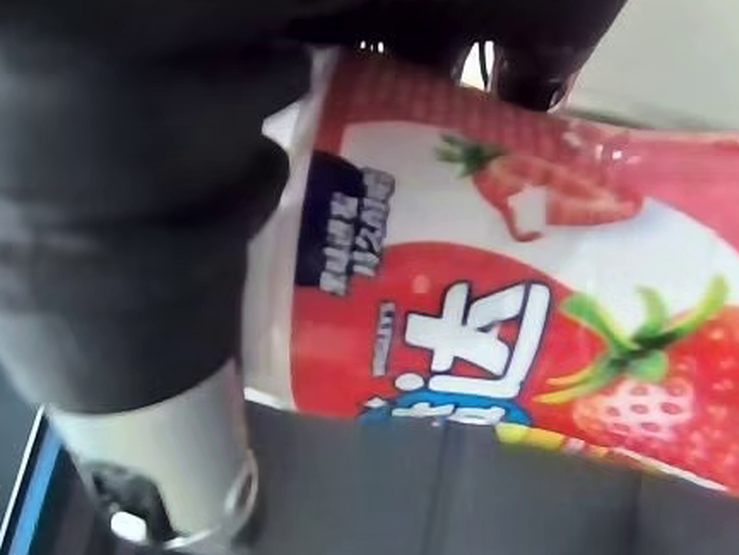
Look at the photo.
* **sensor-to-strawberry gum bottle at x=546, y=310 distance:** 8.3 cm
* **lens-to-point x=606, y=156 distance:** 8.6 cm
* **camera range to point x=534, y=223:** 8.2 cm
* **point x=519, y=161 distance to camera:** 8.3 cm
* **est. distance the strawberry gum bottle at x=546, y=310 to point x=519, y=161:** 2.4 cm
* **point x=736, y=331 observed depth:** 8.3 cm
